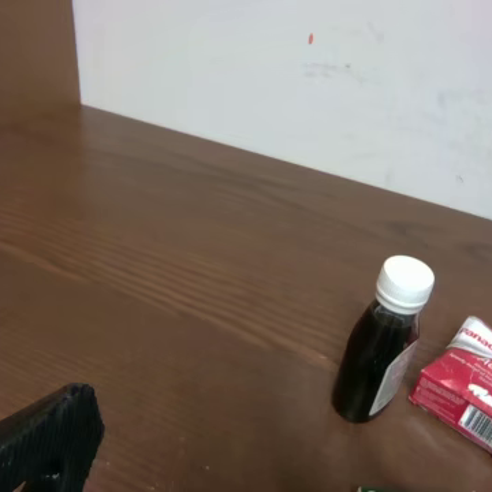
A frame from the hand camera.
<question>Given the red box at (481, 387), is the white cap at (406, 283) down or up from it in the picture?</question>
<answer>up</answer>
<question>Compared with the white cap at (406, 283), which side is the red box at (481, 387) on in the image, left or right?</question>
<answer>right</answer>
